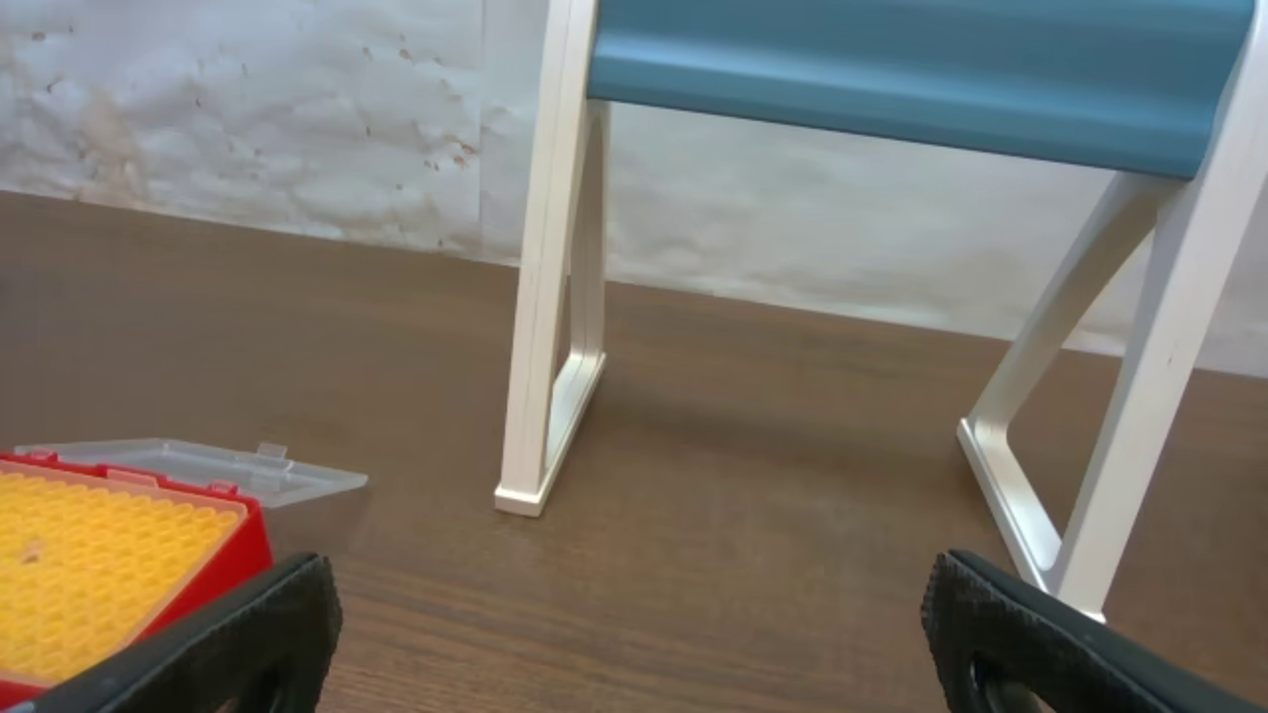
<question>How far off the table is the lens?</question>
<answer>25.3 centimeters</answer>
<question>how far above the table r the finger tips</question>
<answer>17.4 centimeters</answer>
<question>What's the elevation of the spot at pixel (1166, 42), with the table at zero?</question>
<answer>25.3 centimeters</answer>
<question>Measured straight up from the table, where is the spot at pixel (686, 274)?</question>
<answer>1.6 centimeters</answer>
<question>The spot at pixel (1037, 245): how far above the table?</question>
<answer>8.9 centimeters</answer>
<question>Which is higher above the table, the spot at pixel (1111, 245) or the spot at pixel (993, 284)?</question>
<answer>the spot at pixel (1111, 245)</answer>
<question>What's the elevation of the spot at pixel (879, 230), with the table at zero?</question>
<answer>8.3 centimeters</answer>
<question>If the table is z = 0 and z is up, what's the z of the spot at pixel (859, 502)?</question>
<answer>0.0 centimeters</answer>
